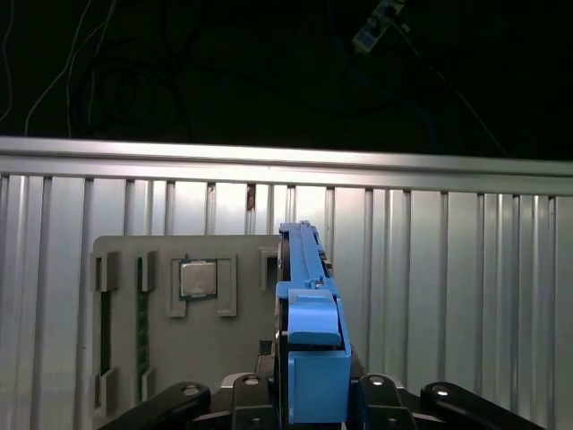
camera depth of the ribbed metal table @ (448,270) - 363 millimetres
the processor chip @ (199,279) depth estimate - 330 millimetres
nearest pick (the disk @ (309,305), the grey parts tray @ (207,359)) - the disk
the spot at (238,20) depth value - 1164 millimetres
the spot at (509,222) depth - 368 millimetres
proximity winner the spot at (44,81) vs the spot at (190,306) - the spot at (190,306)
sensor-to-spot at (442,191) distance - 365 millimetres
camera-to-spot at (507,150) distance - 1205 millimetres
